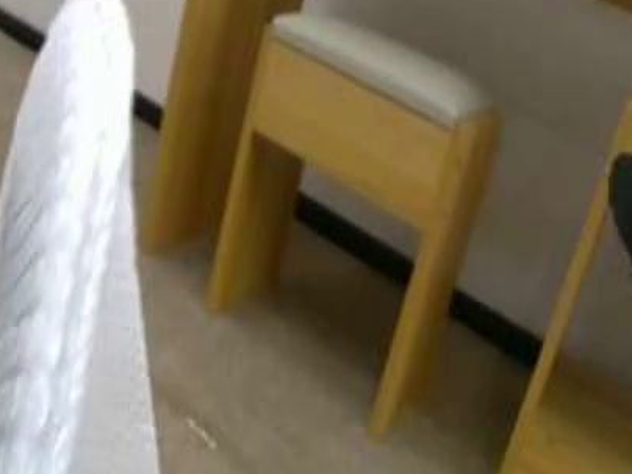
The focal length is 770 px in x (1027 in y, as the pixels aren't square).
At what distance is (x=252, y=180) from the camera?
1.247 meters

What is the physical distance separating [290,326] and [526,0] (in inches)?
25.50

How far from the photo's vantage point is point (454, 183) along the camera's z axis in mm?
1079

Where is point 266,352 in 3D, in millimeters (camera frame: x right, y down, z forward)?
(-82, 137, 1231)

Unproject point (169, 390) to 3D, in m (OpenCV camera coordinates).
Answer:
(-0.208, 0.161, 1.072)

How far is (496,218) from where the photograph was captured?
1.552 meters

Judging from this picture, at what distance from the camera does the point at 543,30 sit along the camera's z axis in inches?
57.74

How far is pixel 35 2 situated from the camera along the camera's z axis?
2046 millimetres

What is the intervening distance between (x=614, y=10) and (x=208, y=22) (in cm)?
72.5

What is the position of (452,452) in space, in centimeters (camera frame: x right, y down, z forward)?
(20.0, 23.9, 117.1)

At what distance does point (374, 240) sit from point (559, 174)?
1.242 ft

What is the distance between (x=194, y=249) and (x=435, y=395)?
476mm

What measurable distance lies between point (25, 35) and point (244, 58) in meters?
0.955

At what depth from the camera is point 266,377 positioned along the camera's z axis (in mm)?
1174

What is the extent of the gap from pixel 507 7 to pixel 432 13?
146 millimetres

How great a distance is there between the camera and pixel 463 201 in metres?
1.132

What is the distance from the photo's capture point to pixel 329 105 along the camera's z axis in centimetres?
113.8

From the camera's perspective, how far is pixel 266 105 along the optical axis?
46.67 inches
